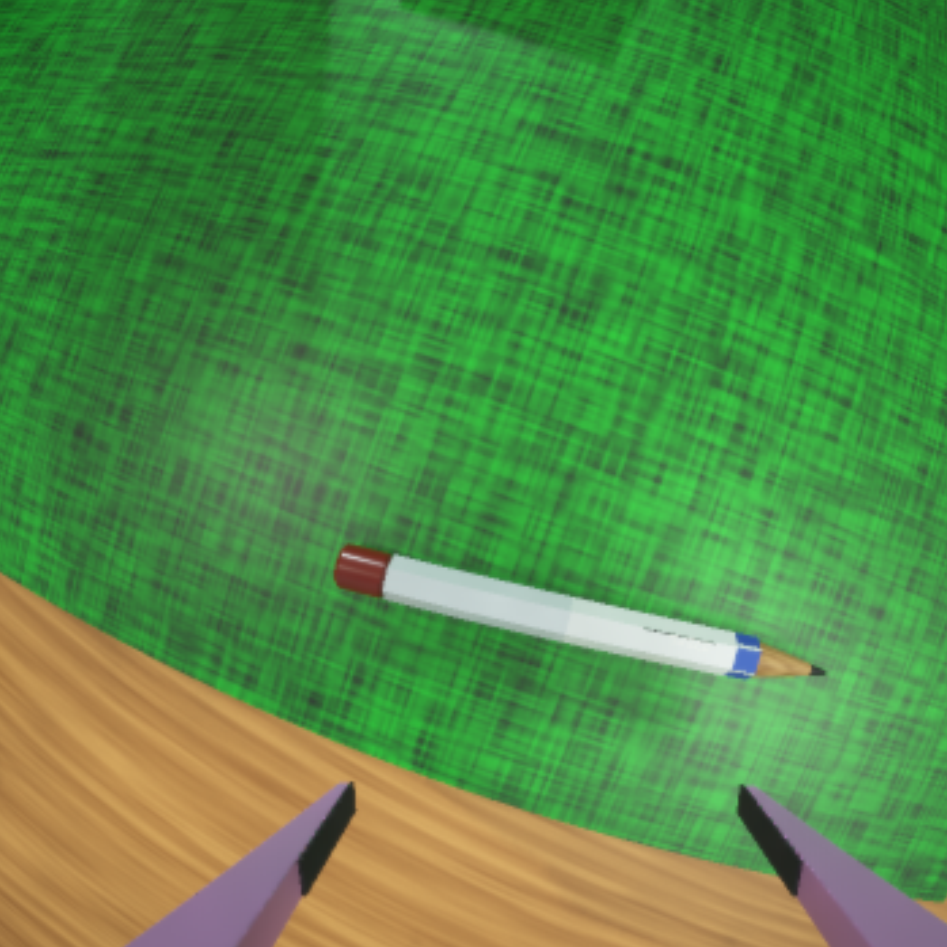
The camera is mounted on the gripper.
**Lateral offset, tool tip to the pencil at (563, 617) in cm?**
For the pencil at (563, 617): 0.4 cm to the right.

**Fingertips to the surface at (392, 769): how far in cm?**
Distance is 4.8 cm.

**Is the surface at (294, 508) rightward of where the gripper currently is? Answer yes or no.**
No

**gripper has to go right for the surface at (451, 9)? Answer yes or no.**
No

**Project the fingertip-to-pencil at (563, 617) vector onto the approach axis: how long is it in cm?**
1.8 cm or so.

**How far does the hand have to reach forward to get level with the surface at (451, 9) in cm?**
The surface at (451, 9) is 2.7 cm ahead.

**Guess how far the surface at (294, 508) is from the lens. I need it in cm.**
It's about 15.5 cm away.

